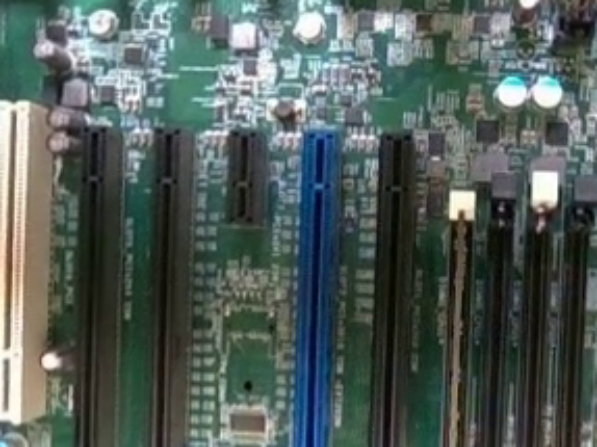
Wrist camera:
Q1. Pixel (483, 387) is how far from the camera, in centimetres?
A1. approximately 21 centimetres

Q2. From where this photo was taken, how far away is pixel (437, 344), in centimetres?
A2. approximately 22 centimetres

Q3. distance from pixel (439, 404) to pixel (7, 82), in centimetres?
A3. approximately 15 centimetres

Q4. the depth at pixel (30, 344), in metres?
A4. approximately 0.23 metres

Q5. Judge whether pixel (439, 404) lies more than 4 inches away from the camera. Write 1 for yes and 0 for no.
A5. 1

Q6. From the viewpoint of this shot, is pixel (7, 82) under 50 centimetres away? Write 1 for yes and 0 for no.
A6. 1

